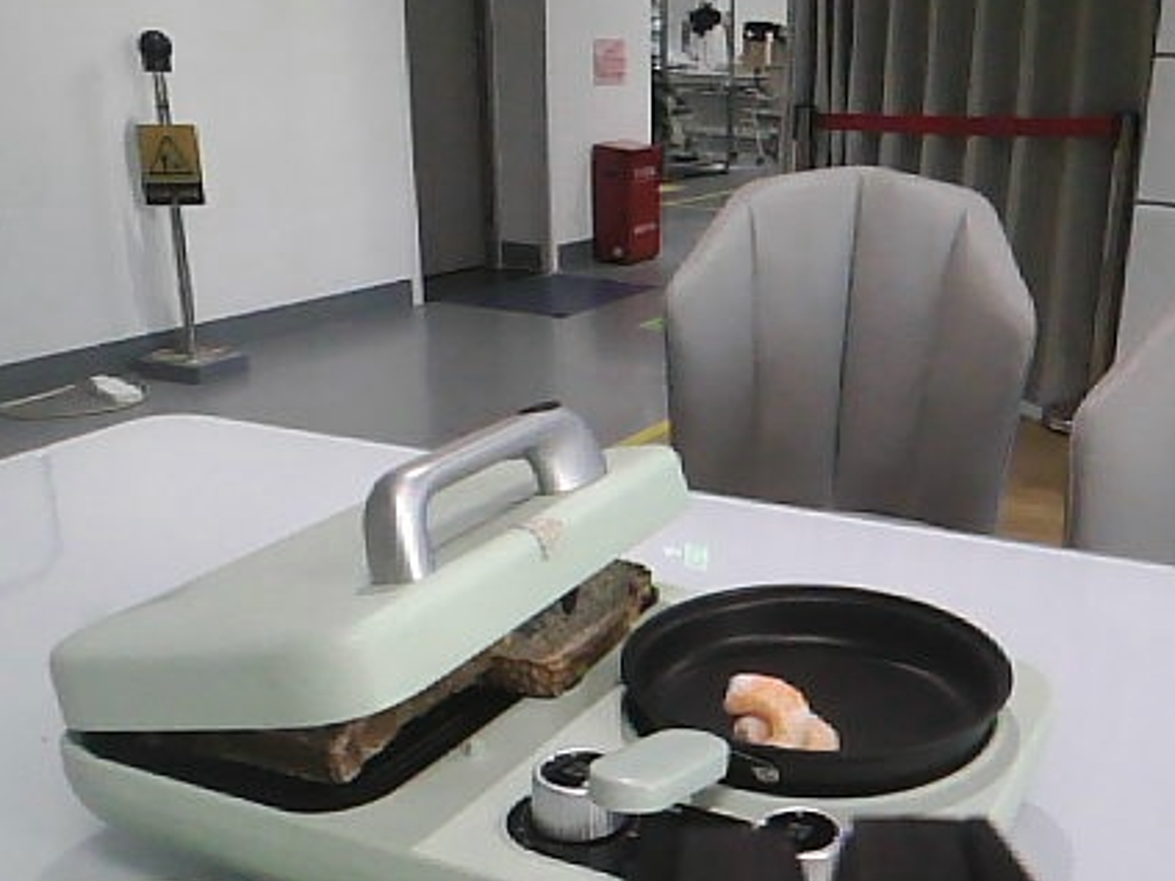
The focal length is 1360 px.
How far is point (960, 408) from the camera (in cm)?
177.5
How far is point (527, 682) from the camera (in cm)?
57.0
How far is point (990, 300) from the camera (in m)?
1.727
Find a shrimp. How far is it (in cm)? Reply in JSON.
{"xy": [774, 716], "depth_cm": 53.4}
